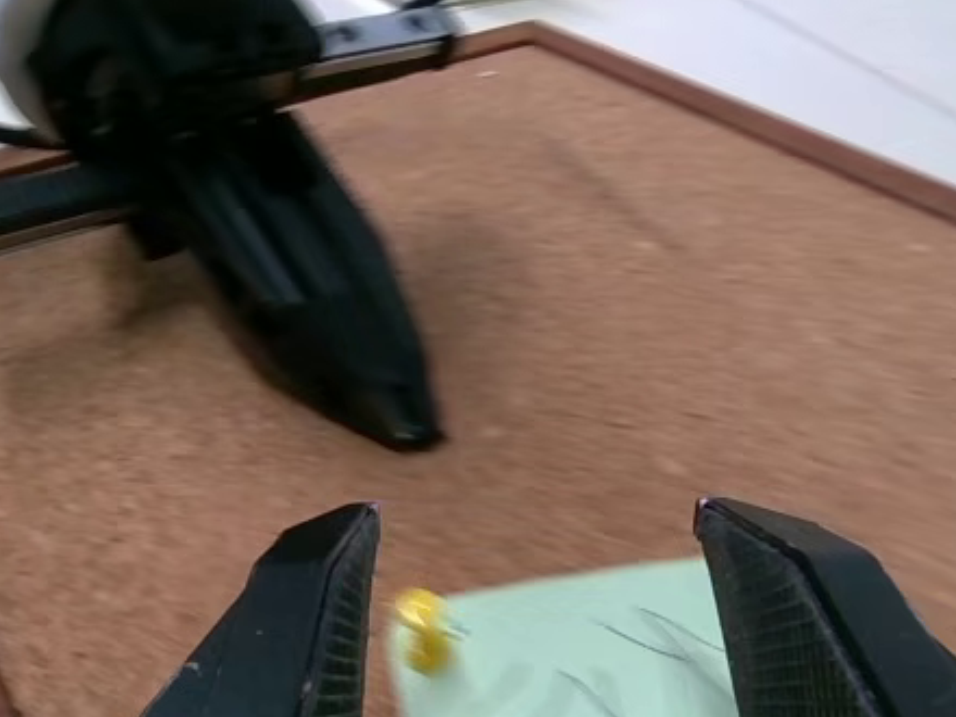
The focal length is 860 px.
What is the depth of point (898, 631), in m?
0.070
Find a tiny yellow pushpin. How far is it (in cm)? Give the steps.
Pixel: (418, 609)
Edges: (418, 589), (428, 675)
Apparent span = √((428 − 418)² + (675 − 589)²) = 87 px
Real span ≈ 1.4 cm
Depth = focal length × real span / apparent span = 860 × 1.4 / 87 = 13.8 cm
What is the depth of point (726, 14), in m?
0.436
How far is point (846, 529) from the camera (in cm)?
15.5
